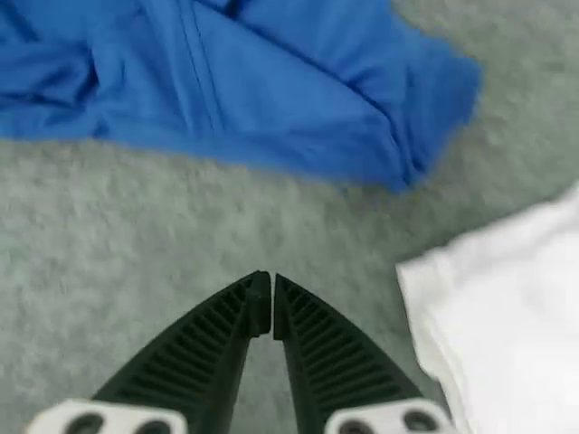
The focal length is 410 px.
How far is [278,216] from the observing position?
0.710 ft

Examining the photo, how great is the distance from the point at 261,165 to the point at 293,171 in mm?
17

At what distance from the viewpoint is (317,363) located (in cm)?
9.4

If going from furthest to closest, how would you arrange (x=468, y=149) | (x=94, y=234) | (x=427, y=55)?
1. (x=468, y=149)
2. (x=94, y=234)
3. (x=427, y=55)

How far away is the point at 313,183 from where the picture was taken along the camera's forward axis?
0.22 metres

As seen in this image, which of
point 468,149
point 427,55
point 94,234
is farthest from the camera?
point 468,149

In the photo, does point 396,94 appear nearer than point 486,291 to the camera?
Yes

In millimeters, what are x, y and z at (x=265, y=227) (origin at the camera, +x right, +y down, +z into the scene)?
(-17, 5, 216)

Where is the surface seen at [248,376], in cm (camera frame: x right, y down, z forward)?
(-2.7, 8.7, 22.5)

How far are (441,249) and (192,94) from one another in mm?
156

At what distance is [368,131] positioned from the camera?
18.6 cm

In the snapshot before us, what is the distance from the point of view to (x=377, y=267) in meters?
0.23

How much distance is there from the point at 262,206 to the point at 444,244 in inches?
4.15

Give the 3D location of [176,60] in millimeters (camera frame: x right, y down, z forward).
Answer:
(-54, -70, 182)

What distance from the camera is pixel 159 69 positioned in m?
0.18

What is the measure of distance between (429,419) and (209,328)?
0.183 feet

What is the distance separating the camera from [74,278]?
0.20 metres

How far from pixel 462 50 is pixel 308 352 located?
0.636 ft

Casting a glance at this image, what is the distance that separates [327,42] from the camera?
19.1 centimetres

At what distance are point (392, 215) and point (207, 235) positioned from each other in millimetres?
101

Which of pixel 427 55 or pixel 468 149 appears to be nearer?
pixel 427 55

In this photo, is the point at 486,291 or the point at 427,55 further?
the point at 486,291

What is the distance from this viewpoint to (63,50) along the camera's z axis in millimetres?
180
